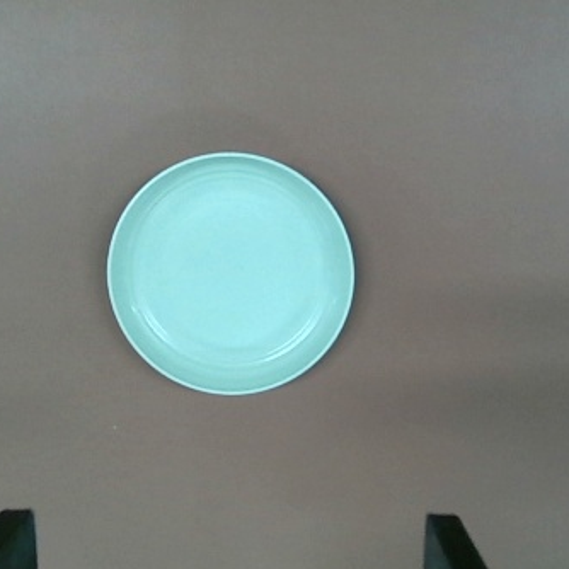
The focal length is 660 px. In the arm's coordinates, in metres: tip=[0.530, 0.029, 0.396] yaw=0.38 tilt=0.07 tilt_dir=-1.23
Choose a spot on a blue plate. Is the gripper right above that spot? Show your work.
Blue plate: at (232, 270)
Spot straight below the gripper: (263, 274)
Error right in the picture ≈ -0.026 m
Error up in the picture ≈ 0.005 m
Picture right, in the arm's axes = (cos(yaw), sin(yaw)) = (cos(0.38), sin(0.38)) = (0.929, 0.371)
Picture up, in the arm's axes = (-sin(yaw), cos(yaw)) = (-0.371, 0.929)
Move = error right · picture right + error up · picture up = -0.026 · (0.929, 0.371) + 0.005 · (-0.371, 0.929) = (-0.026, -0.005) m
Target = tip + move = (0.530, 0.029) + (-0.026, -0.005) = (0.504, 0.024) m
Distance to move = √((-0.026)² + (-0.005)²) = 0.026 m
Lined up (within 0.02 m)? 0.026 ≥ 0.02, so no
